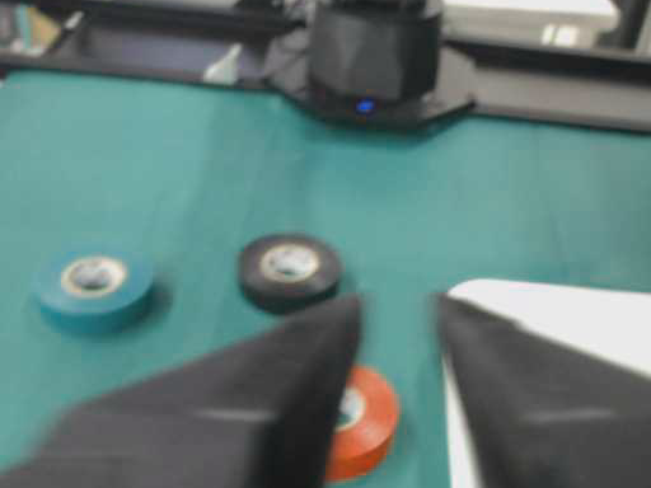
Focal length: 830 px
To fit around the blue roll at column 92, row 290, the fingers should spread 6.9 centimeters.
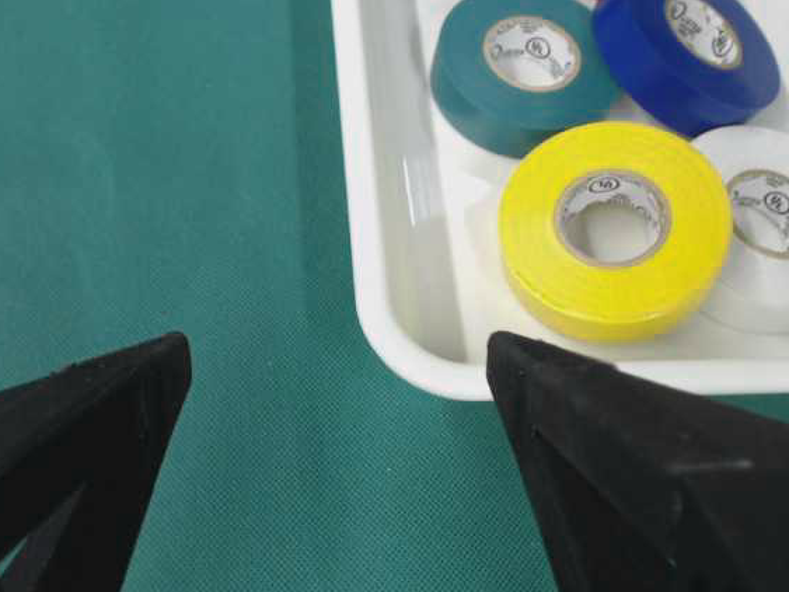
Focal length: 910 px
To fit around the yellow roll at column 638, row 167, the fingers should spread 7.2 centimeters.
